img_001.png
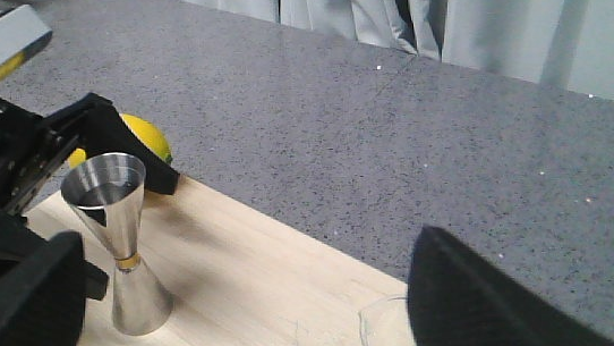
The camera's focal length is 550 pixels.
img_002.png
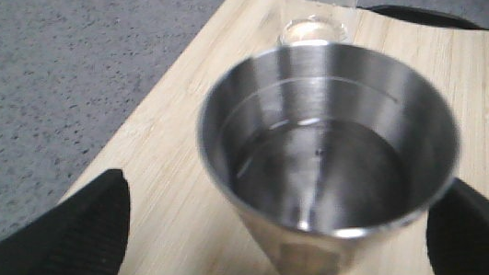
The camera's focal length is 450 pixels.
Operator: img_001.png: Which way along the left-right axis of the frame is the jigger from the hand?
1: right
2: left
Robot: 2
